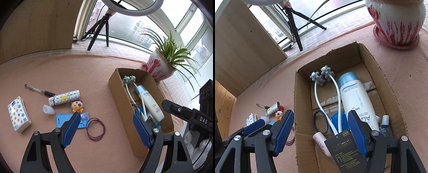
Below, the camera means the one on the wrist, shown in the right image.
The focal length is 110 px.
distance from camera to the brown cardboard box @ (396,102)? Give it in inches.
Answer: 4.7 inches
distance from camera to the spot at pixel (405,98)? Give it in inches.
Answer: 6.3 inches
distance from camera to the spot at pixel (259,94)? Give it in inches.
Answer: 16.5 inches
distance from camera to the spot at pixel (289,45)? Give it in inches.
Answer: 18.2 inches
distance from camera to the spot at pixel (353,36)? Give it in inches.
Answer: 12.1 inches
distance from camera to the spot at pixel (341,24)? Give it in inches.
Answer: 15.1 inches
